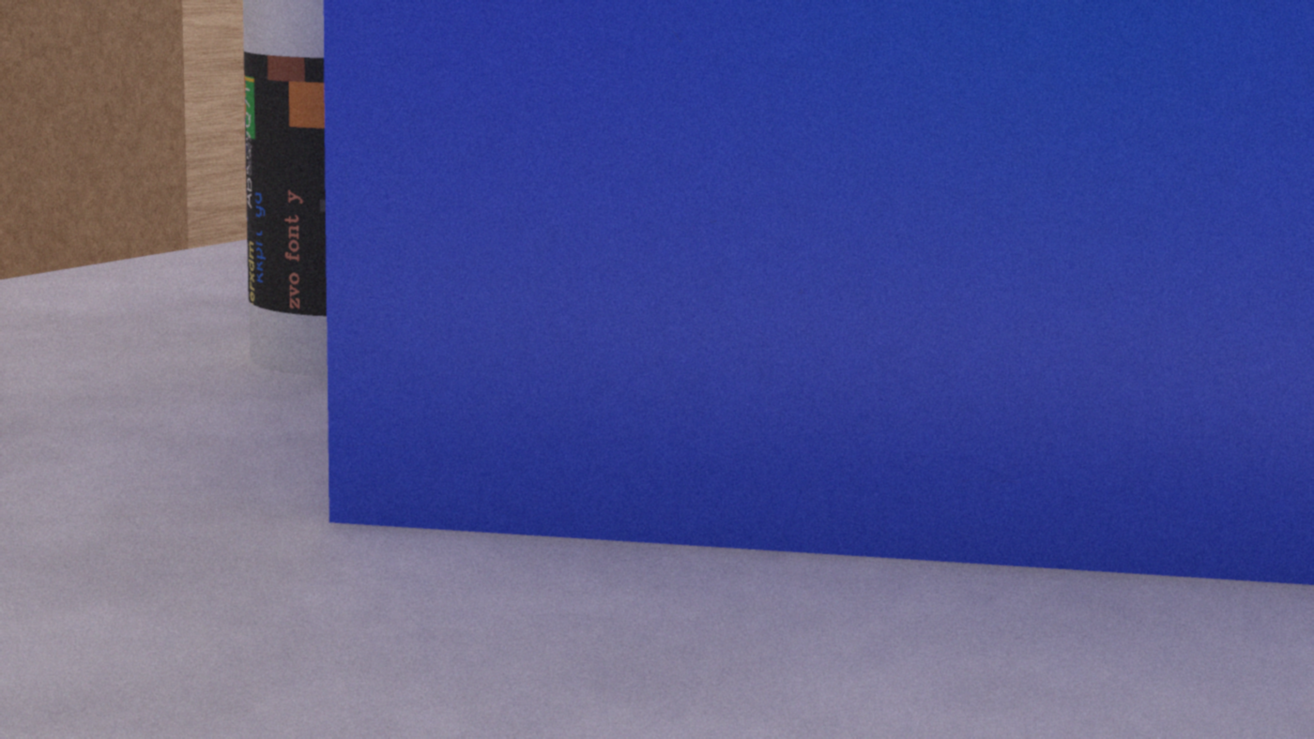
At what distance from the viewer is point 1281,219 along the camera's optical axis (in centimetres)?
34.8

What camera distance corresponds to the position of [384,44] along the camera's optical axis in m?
0.362

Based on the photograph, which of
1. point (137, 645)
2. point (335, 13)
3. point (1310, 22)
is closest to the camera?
point (137, 645)

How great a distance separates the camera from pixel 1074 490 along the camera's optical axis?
0.362 m

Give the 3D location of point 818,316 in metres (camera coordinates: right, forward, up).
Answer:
(0.028, 0.362, 0.009)

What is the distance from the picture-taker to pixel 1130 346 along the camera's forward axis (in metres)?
0.356

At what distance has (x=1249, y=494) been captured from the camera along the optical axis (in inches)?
14.11

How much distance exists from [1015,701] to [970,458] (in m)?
0.069

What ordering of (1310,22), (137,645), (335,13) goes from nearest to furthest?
(137,645)
(1310,22)
(335,13)

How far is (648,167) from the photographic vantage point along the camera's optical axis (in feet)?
1.183

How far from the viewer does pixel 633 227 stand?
36.3 centimetres

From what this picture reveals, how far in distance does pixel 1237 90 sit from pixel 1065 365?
55mm

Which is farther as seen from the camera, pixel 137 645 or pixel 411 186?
pixel 411 186

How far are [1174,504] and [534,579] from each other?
11.3 centimetres

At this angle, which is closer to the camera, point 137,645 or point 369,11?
point 137,645

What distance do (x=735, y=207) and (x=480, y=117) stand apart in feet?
0.157

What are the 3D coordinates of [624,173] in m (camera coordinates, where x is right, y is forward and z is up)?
(-0.006, 0.361, 0.034)

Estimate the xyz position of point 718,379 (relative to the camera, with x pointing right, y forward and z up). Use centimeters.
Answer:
(1.1, 36.7, -0.2)

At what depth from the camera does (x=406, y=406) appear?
0.376 m

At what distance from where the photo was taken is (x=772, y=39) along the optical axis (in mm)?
353

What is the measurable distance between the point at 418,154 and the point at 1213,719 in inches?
6.53
